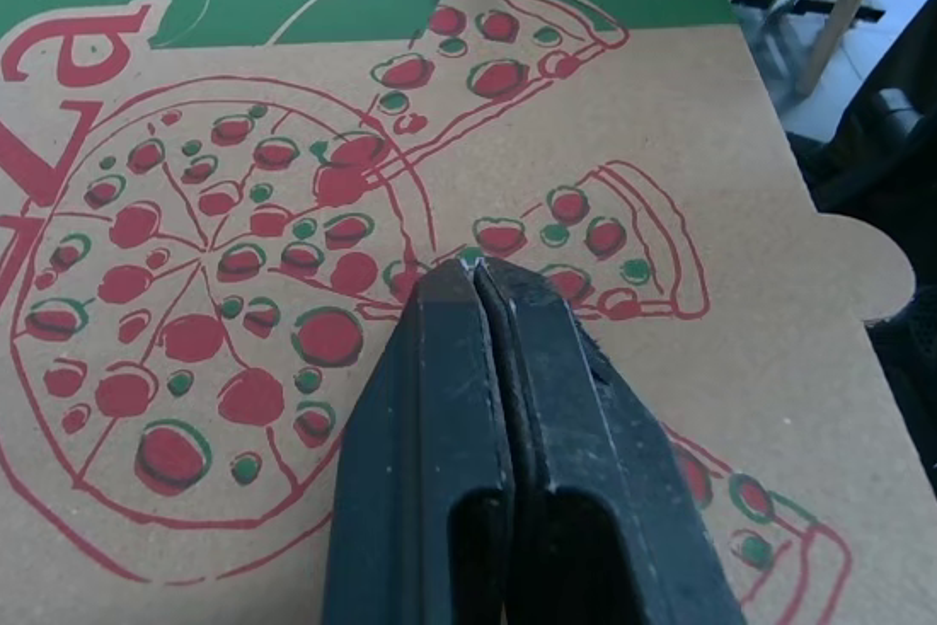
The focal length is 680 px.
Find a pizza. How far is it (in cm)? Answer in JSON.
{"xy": [607, 237], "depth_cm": 10.6}
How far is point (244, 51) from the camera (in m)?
0.145
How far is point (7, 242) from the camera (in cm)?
11.8
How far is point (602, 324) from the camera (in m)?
0.096
